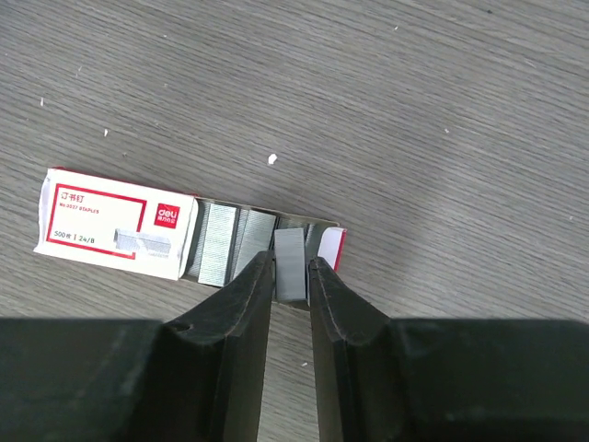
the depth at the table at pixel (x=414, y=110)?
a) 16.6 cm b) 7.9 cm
a
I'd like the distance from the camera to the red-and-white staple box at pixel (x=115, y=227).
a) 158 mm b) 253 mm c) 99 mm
a
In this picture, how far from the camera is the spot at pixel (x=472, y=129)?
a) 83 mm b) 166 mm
b
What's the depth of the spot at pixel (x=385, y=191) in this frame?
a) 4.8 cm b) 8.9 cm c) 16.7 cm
c
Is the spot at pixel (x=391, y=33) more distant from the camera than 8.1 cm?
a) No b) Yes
b
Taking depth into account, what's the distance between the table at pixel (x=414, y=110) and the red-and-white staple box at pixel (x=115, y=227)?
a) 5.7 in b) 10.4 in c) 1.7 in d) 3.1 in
a
